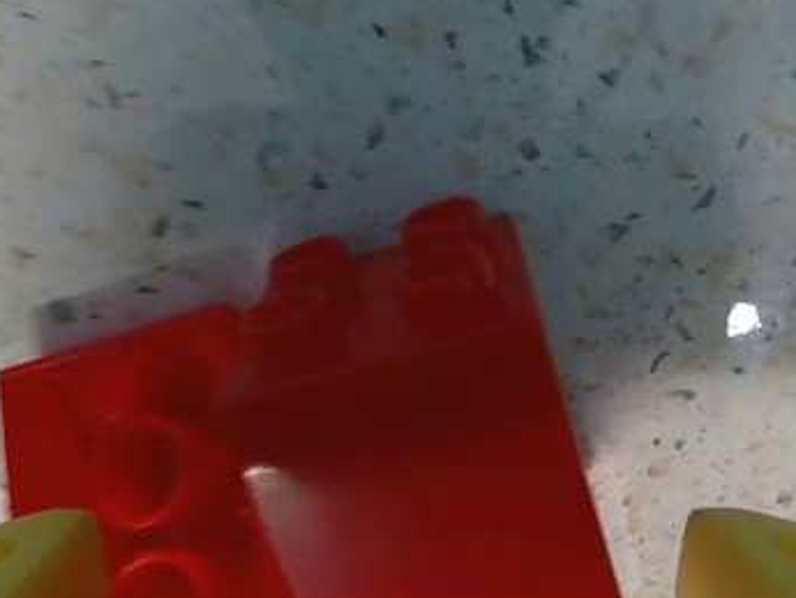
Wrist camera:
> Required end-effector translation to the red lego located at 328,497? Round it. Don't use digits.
one centimetre to the left, one centimetre up, zero centimetres back
